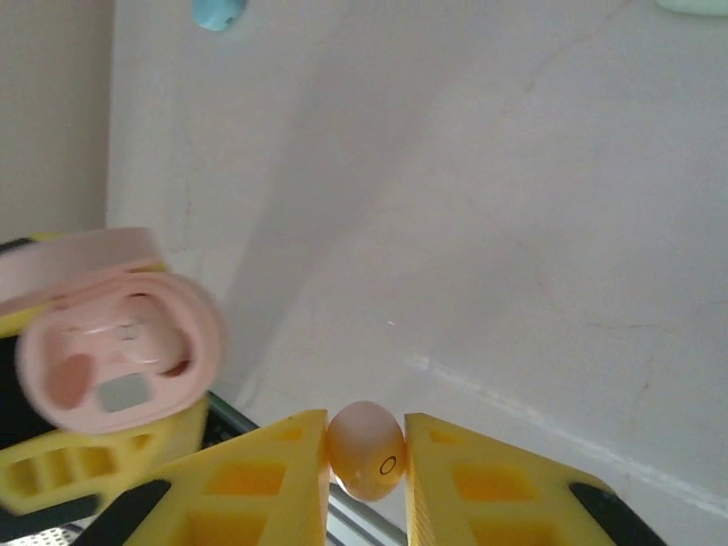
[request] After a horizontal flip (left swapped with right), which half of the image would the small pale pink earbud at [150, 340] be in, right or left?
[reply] Right.
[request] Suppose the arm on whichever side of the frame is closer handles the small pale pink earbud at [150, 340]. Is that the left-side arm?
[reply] Yes.
